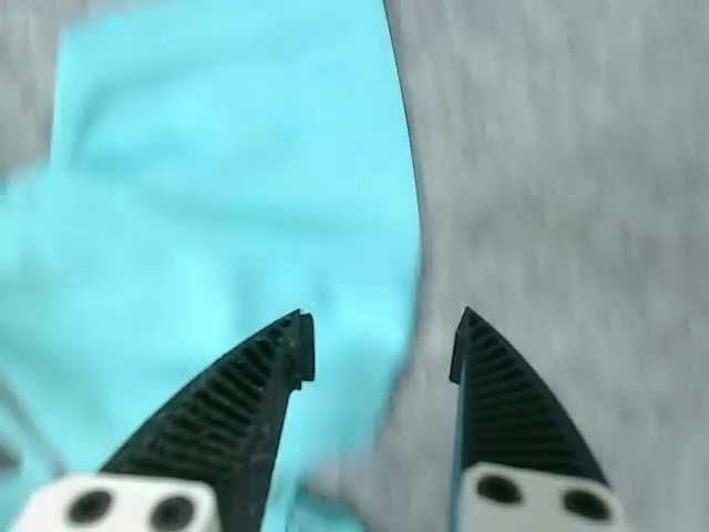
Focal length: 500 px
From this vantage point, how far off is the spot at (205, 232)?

Looking through the camera, the spot at (205, 232) is about 19.3 centimetres away.

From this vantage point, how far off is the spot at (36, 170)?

Looking through the camera, the spot at (36, 170) is about 18.6 centimetres away.

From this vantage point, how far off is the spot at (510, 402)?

Looking through the camera, the spot at (510, 402) is about 9.4 centimetres away.

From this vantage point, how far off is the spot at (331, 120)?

Looking through the camera, the spot at (331, 120) is about 17.8 centimetres away.

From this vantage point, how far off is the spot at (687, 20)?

Looking through the camera, the spot at (687, 20) is about 16.8 centimetres away.

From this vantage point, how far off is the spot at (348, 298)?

Looking through the camera, the spot at (348, 298) is about 19.9 centimetres away.

